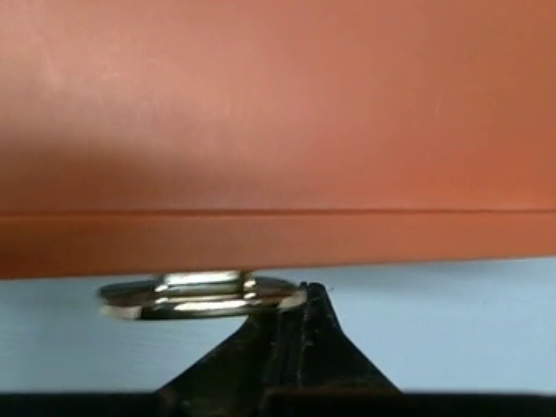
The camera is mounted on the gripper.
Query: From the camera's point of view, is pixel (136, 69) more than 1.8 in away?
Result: Yep
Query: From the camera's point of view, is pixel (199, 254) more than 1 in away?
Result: Yep
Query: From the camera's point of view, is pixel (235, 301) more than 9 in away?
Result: Nope
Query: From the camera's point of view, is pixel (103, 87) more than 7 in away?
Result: Nope
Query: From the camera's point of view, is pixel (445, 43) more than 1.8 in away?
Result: Yep
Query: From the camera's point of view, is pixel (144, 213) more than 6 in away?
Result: Nope
